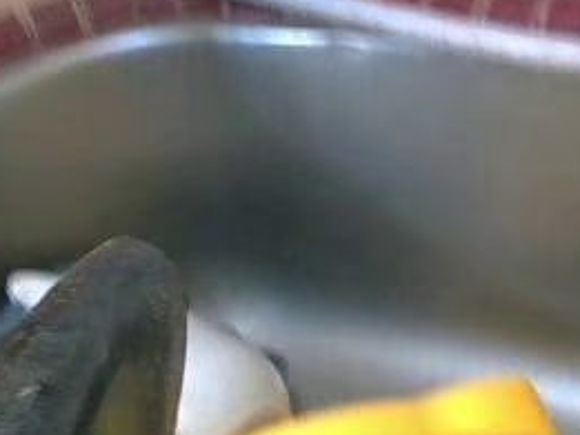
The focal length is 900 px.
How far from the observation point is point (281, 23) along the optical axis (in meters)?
0.305

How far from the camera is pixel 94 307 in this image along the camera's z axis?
0.082 m

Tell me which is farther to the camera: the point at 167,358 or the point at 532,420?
the point at 532,420

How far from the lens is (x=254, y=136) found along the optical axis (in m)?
0.331

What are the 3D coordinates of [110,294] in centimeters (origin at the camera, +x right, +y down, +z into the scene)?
(-1.7, 0.7, 8.6)

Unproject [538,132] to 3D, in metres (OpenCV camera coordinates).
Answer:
(0.077, -0.026, 0.272)

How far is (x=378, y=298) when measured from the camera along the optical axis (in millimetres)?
348

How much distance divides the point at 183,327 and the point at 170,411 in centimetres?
1.1

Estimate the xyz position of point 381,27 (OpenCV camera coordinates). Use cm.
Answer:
(2.9, -5.9, 28.0)

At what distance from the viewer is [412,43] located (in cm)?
27.7

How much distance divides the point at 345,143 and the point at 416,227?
40 mm

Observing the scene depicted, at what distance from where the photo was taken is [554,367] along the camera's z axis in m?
0.324

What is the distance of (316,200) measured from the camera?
0.336 meters

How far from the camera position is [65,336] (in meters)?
0.076

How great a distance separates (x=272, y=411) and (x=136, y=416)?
0.720 feet

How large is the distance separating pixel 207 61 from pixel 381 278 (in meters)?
0.104

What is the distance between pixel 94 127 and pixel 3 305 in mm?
72

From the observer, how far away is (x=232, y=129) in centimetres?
33.3

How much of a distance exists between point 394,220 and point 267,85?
0.066 metres
